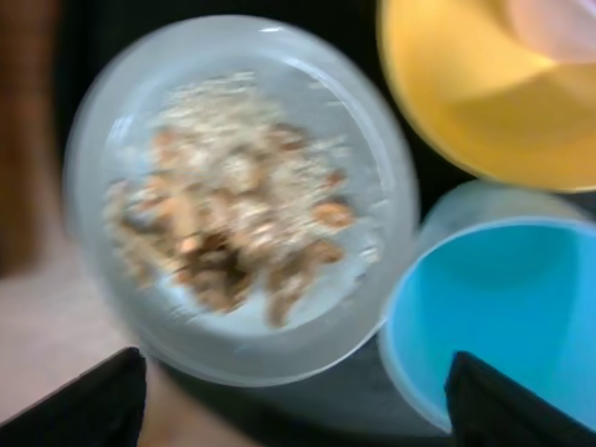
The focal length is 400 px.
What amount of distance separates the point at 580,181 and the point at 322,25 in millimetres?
128

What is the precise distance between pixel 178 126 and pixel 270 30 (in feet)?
0.230

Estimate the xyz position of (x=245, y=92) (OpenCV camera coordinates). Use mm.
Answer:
(-26, -65, 200)

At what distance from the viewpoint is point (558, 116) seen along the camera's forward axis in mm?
169

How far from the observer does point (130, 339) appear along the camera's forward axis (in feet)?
0.889

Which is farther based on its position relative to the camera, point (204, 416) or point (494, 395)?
point (204, 416)

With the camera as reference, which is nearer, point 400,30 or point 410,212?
point 400,30

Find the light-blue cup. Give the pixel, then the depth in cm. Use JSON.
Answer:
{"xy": [546, 328], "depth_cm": 15.8}

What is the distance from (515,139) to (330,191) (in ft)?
0.276

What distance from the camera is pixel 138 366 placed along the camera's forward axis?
9.1 cm

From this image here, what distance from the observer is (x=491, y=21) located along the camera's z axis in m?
0.169

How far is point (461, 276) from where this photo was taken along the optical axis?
0.633 feet

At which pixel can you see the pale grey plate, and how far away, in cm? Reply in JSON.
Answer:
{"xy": [236, 199], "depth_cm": 20.2}

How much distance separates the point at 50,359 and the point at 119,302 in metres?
0.114

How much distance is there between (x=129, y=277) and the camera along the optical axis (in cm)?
24.1

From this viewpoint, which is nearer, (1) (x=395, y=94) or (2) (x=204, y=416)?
(1) (x=395, y=94)

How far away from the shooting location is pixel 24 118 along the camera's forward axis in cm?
25.5

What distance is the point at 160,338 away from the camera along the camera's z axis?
23.7 centimetres

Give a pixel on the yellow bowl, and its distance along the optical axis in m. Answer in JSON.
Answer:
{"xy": [522, 112], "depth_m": 0.173}

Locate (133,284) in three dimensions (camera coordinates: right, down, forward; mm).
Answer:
(-99, 37, 242)
